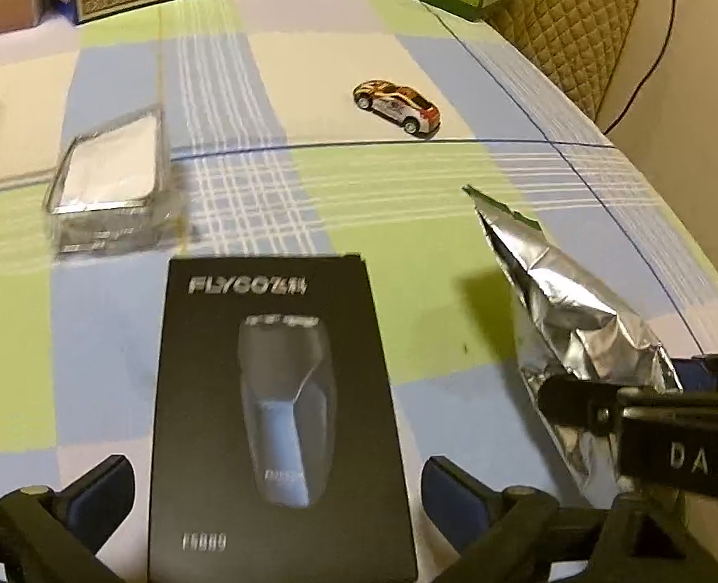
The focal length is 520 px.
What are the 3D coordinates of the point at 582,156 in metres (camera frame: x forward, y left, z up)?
(0.405, -0.191, 0.115)

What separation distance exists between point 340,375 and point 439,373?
80 millimetres

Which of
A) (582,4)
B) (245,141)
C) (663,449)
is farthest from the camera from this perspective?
(582,4)

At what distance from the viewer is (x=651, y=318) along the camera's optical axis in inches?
11.82

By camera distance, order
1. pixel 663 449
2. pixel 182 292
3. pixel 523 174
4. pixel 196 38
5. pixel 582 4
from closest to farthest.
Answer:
pixel 663 449, pixel 182 292, pixel 523 174, pixel 196 38, pixel 582 4

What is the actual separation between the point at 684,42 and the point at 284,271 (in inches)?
36.90

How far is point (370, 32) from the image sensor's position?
464 millimetres

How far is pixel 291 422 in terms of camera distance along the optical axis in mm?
158

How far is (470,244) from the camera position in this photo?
0.990 feet

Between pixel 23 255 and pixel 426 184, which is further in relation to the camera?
pixel 426 184

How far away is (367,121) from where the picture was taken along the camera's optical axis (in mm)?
361

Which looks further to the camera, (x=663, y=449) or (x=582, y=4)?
(x=582, y=4)

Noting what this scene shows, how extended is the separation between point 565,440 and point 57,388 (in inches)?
8.42

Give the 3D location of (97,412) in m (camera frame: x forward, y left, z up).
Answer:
(0.190, 0.106, -0.049)

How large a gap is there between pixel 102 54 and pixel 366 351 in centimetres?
35.4

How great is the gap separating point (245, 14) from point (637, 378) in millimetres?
452

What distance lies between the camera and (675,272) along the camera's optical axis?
0.34 meters

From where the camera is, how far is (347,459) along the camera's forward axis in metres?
0.15

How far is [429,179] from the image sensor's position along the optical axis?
332 millimetres

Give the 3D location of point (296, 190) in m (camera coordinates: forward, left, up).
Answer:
(0.299, 0.036, 0.059)

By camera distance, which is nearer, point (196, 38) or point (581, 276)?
point (581, 276)

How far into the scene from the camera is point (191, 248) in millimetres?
256
